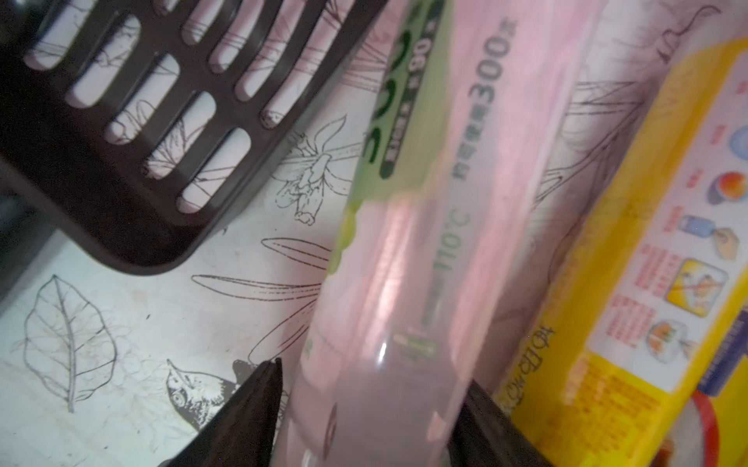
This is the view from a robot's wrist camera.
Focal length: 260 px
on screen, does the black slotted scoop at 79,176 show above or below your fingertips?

above

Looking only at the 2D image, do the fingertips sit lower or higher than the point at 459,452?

higher

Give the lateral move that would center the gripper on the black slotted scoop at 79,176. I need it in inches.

3.4 inches to the left

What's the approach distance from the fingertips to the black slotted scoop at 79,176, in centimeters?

1.6 centimeters

